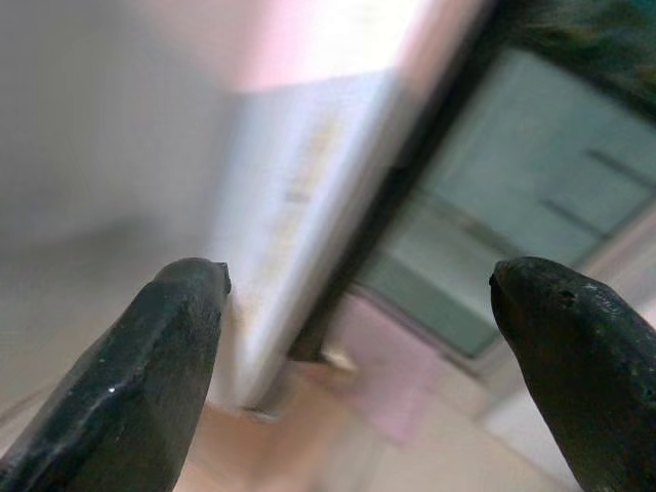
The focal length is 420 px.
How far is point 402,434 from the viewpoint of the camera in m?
0.890

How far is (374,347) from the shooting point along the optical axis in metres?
1.011

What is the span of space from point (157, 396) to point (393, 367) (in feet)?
3.221

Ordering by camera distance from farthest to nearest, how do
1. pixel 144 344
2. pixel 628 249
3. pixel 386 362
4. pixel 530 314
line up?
pixel 386 362 > pixel 628 249 > pixel 530 314 > pixel 144 344

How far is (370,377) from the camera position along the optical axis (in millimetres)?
952

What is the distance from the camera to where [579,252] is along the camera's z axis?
0.942 m

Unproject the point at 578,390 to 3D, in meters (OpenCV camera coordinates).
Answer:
(0.043, 0.025, 0.070)

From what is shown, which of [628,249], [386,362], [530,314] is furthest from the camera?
[386,362]

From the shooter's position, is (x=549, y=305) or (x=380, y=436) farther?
(x=380, y=436)

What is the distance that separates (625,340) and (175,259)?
0.101m

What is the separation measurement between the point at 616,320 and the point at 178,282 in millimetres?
72

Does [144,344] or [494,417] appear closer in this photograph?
[144,344]

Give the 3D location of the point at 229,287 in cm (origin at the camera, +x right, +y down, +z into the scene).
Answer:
(-2.1, 1.0, 8.9)

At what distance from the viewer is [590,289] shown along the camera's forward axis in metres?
0.071

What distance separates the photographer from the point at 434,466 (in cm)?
86.3

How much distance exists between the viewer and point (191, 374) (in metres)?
0.077

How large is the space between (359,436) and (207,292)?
0.888 metres

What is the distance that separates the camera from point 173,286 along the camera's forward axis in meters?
0.071

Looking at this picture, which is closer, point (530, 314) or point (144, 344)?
point (144, 344)

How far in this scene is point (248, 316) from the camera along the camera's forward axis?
11.0cm

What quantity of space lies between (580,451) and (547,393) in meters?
0.011

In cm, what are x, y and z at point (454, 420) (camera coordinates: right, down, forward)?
(28.8, 40.7, 94.2)
